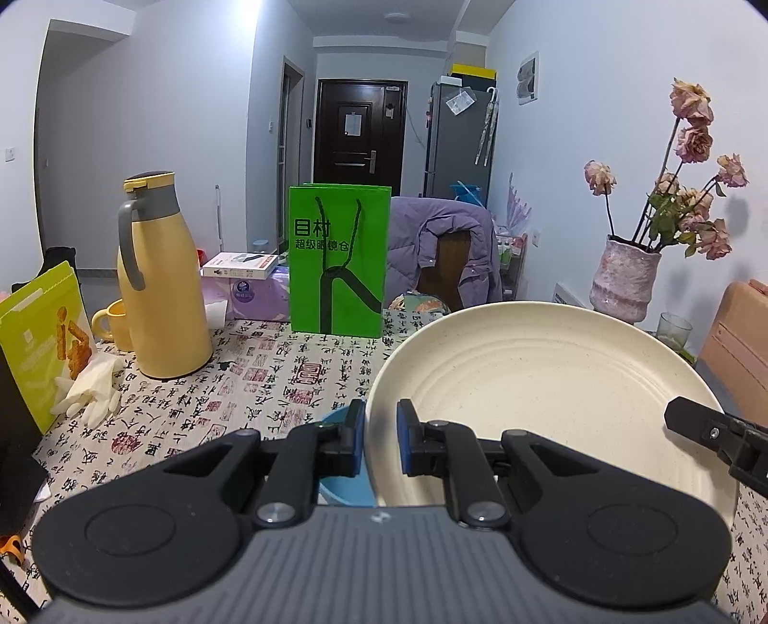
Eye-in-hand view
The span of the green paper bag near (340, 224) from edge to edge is 17 cm.
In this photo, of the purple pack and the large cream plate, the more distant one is the purple pack.
